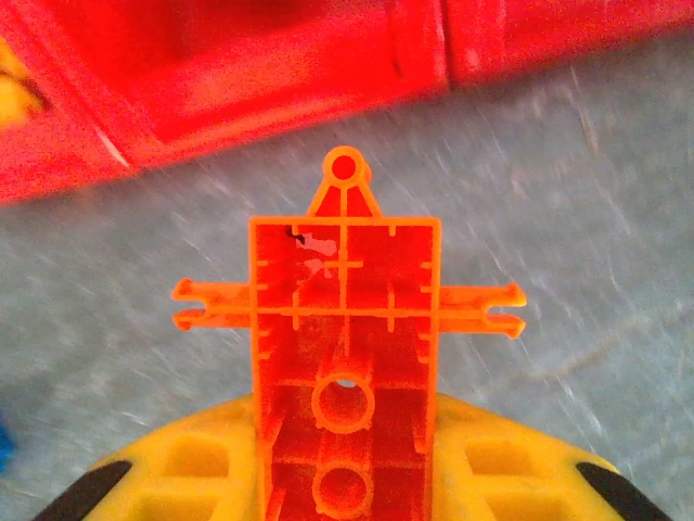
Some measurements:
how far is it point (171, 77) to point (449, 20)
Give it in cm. Close to 9.0 cm.
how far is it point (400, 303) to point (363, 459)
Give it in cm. Close to 2.7 cm.
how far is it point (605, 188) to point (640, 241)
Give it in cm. Close to 2.2 cm.
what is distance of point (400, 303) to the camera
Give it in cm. Roughly 7.3 cm from the viewpoint.
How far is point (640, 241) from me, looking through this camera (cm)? Estimated at 15.1 cm.
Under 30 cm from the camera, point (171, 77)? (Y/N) Y
